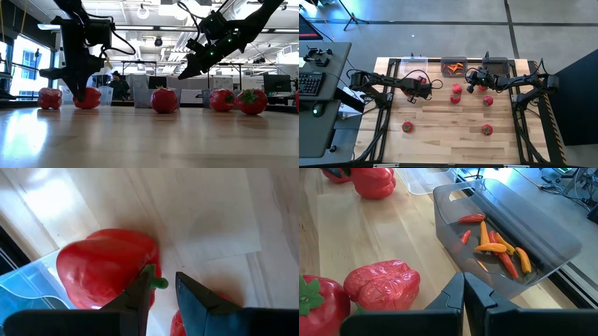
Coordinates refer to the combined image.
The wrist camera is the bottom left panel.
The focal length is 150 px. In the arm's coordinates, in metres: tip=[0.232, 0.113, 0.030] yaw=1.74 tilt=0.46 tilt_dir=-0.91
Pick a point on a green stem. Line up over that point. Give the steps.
Green stem: pixel (156, 281)
Spot straight below the gripper: (179, 251)
Error right in the image: about -0.004 m
Error up in the image: about -0.001 m
Image right, in the arm's axes = (cos(yaw), sin(yaw)) = (cos(1.74), sin(1.74)) = (-0.168, 0.986)
Image up, in the arm's axes = (-sin(yaw), cos(yaw)) = (-0.986, -0.168)
Move = error right * image right + error up * image up = -0.004 * (-0.168, 0.986) + (-0.001) * (-0.986, -0.168) = (0.002, -0.004) m
Target = tip + move = (0.232, 0.113) + (0.002, -0.004) = (0.234, 0.109) m
Length of the move = sqrt(0.002^2 + (-0.004)^2) = 0.004 m
Lined up before moving (within 0.02 m)? 0.004 < 0.02, so yes
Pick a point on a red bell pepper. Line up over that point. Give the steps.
Red bell pepper: pixel (107, 273)
Spot straight below the gripper: (179, 251)
Error right in the image: about -0.033 m
Error up in the image: about 0.010 m (as if seen from straight overhead; perspective puts the point's pixel below the landing spot)
Image right, in the arm's axes = (cos(yaw), sin(yaw)) = (cos(1.74), sin(1.74)) = (-0.168, 0.986)
Image up, in the arm's axes = (-sin(yaw), cos(yaw)) = (-0.986, -0.168)
Move = error right * image right + error up * image up = -0.033 * (-0.168, 0.986) + 0.010 * (-0.986, -0.168) = (-0.004, -0.034) m
Target = tip + move = (0.232, 0.113) + (-0.004, -0.034) = (0.228, 0.079) m
Length of the move = sqrt((-0.004)^2 + (-0.034)^2) = 0.034 m
Lined up before moving (within 0.02 m)? 0.034 >= 0.02, so no
